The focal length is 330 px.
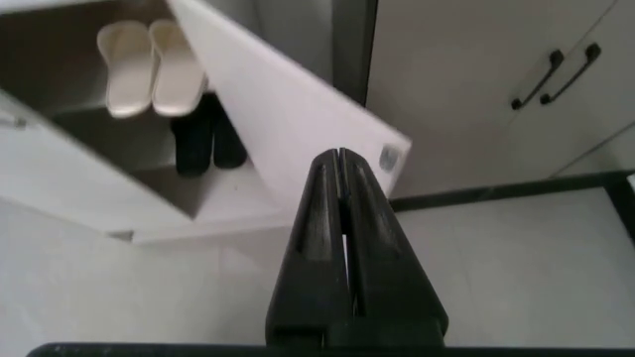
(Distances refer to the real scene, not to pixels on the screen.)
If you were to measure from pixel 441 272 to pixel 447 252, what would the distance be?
6.7 centimetres

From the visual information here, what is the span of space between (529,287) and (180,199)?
109.3 centimetres

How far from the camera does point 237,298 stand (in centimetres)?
94.8

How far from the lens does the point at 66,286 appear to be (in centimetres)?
99.3

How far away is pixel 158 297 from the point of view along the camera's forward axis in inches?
37.94

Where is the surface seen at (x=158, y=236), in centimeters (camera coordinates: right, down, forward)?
(-49.5, 19.2, 102.6)

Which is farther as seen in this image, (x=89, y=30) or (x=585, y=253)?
(x=585, y=253)

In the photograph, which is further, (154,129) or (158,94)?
(154,129)

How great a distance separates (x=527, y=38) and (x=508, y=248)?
0.859 metres

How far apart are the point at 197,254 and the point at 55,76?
0.598m

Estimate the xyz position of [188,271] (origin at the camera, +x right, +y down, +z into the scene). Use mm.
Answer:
(-382, 289, 981)

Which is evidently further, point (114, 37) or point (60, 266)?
point (60, 266)

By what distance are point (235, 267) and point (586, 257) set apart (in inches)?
43.72

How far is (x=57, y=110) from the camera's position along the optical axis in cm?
54.3

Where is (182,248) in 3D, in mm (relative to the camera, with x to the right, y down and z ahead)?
(-405, 222, 992)

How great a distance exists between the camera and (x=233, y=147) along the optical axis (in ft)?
2.323

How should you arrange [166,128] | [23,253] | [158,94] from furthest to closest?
[23,253] > [166,128] > [158,94]

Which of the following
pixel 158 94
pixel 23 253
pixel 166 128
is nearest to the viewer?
pixel 158 94

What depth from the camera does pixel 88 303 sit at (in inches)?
38.20

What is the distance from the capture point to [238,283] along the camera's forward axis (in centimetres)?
96.4

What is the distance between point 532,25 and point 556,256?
0.953m

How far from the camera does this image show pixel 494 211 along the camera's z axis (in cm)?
107.0

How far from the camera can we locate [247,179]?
93.0cm
